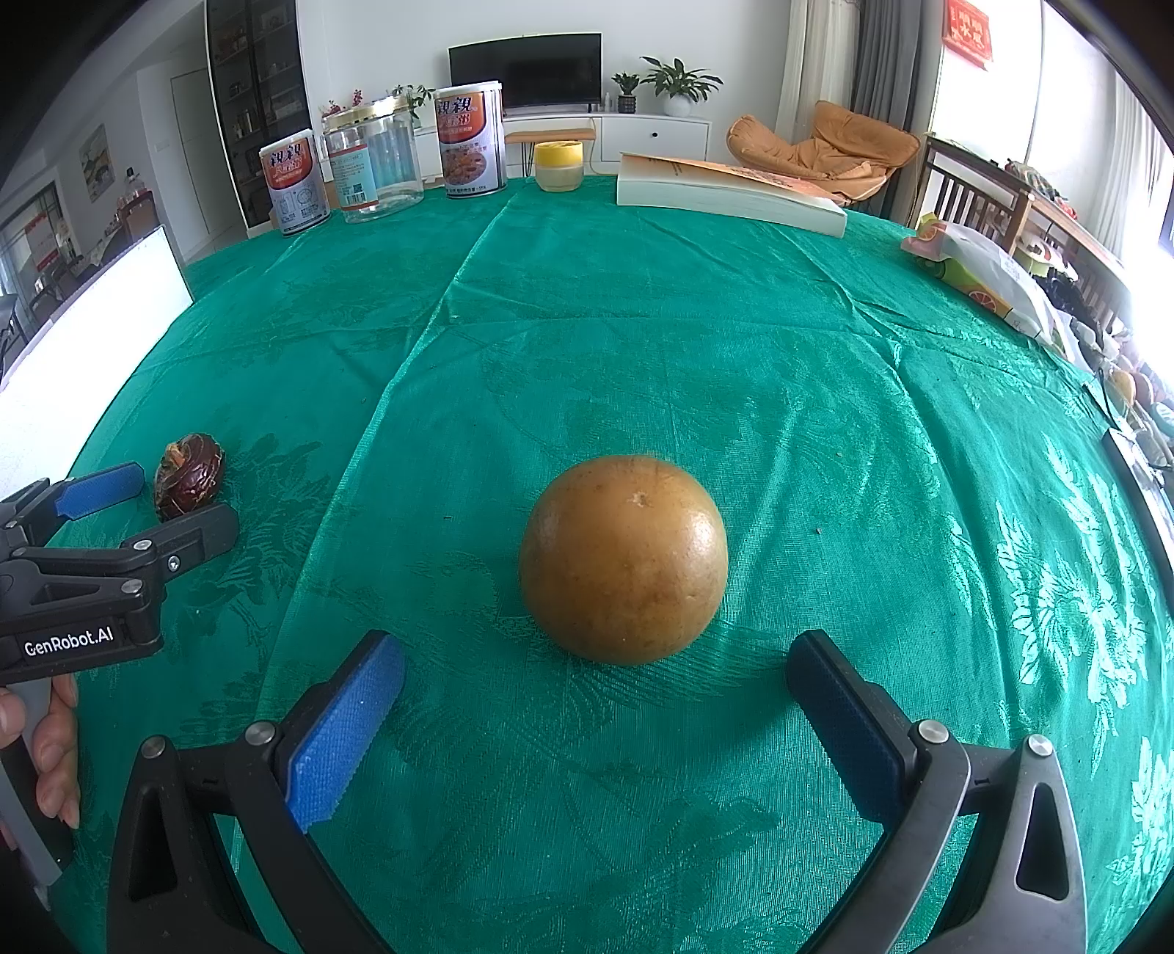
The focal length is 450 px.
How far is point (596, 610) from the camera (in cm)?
8.7
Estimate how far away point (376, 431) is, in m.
0.160
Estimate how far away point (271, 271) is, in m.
0.289
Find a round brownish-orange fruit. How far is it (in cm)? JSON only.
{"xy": [624, 560], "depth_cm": 8.5}
